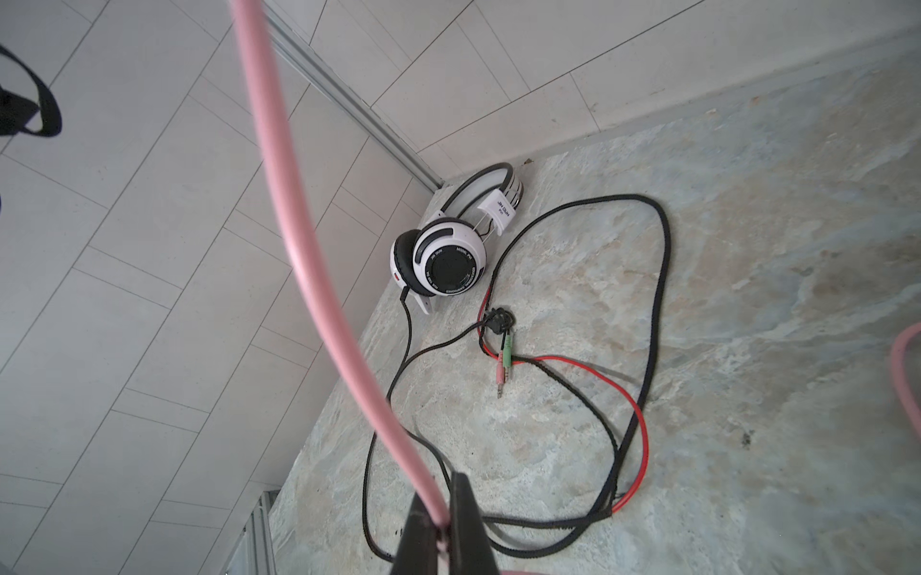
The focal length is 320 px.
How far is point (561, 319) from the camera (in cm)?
32.5
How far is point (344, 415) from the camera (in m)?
0.57
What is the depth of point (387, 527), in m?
0.37
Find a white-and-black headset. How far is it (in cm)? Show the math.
Pixel: (436, 254)
Endpoints: (404, 287), (522, 189)
Span in pixels = √((522 − 404)² + (287 − 189)²) = 153 px
True span ≈ 20.7 cm
Distance from the camera = focal length × true span ÷ span in pixels = 320 × 20.7 ÷ 153 = 43.3 cm
